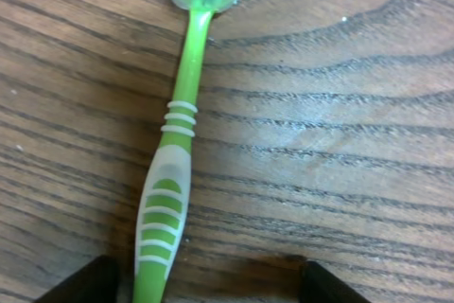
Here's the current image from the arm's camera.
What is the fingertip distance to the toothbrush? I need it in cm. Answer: 2.9 cm
